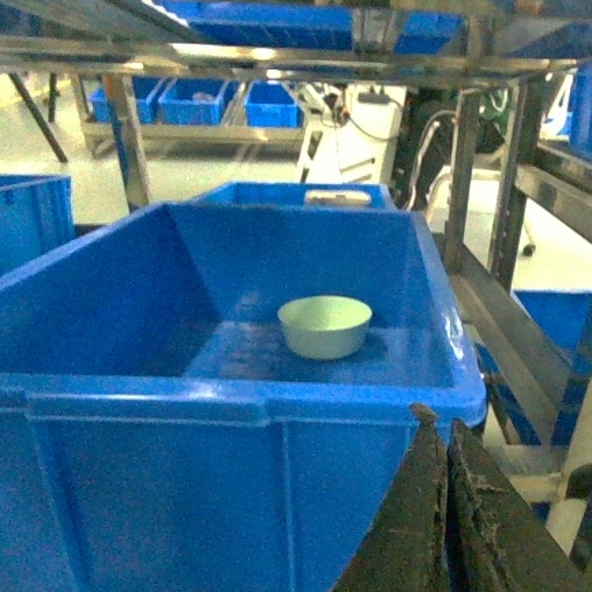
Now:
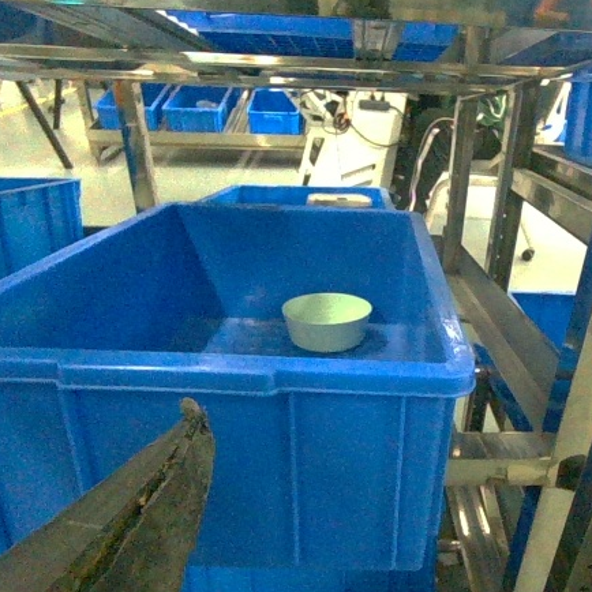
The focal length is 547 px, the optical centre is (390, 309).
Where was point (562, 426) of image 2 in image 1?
[573, 440]
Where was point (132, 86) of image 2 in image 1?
[123, 80]
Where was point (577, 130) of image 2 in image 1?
[582, 124]
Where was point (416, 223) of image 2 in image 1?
[418, 223]
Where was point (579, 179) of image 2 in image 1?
[584, 175]
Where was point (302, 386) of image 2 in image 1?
[296, 416]
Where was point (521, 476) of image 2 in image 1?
[529, 492]
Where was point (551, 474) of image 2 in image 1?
[561, 489]
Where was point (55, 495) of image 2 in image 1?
[29, 531]
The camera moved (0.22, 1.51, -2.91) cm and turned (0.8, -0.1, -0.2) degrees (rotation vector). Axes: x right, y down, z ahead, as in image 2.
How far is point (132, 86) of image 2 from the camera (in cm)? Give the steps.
Match in image 1: (123, 80)
Lens distortion: small
With the camera's turn undone = (123, 80) rotated by (-0.8, 0.1, 0.2) degrees = (126, 88)
Shift in x = 126 - 132 = -6 px, too small to triangulate
Estimated depth ~ 100.8 cm
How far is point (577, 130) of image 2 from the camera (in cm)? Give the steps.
Match in image 1: (582, 124)
Lens distortion: small
With the camera's turn undone = (582, 124) rotated by (-0.8, 0.1, 0.2) degrees = (583, 133)
Shift in x = 583 - 577 = 6 px, too small to triangulate
Estimated depth ~ 112.9 cm
